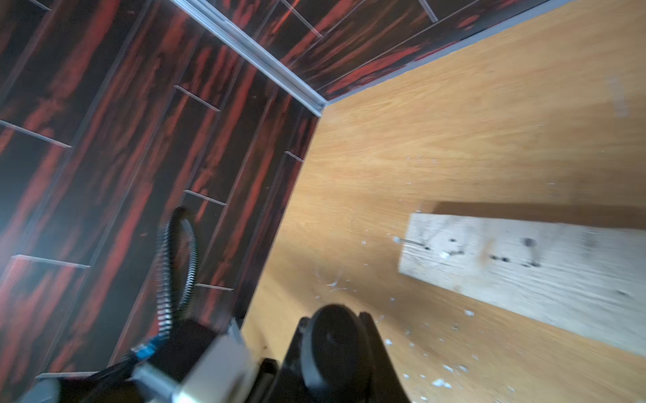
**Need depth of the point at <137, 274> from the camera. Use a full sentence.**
In camera coordinates, the point at <137, 274> has a depth of 58.0 centimetres.

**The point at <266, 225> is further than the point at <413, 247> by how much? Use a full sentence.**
Along the viewing axis, the point at <266, 225> lies beyond the point at <413, 247> by 46.5 centimetres.

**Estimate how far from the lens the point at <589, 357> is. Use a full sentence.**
The point at <589, 357> appears at a camera distance of 18.4 centimetres.

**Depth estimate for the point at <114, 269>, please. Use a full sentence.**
In camera coordinates, the point at <114, 269> has a depth of 55.5 centimetres.

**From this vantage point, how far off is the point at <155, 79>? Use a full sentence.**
From where the picture was taken, the point at <155, 79> is about 56.5 centimetres away.

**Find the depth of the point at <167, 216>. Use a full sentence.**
The camera's distance to the point at <167, 216> comes out to 60.5 centimetres.

